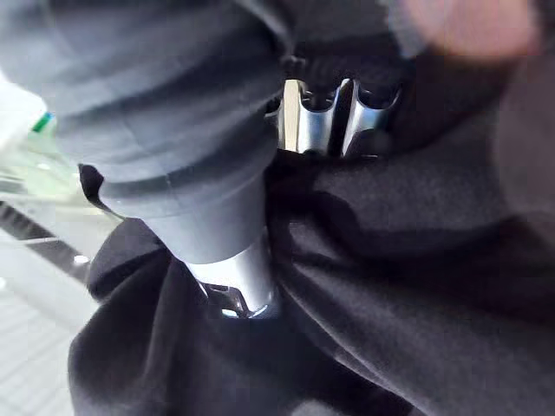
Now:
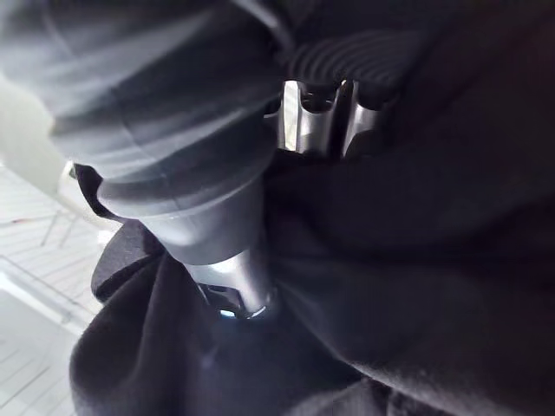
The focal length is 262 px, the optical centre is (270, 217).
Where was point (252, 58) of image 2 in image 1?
on the gripper
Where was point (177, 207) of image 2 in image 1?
moved
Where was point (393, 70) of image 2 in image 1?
on the gripper
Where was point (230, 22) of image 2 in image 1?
on the gripper
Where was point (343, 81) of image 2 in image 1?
on the gripper
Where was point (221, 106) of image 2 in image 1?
on the gripper
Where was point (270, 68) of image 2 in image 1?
on the gripper
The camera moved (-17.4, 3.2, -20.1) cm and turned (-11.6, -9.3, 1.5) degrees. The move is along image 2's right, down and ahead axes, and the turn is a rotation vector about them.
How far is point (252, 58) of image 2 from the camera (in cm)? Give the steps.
In image 1: it moves with the camera, so can't triangulate
Depth ≈ 4.5 cm
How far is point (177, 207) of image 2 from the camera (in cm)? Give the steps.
In image 1: it moved, so can't triangulate
Depth ≈ 5.2 cm
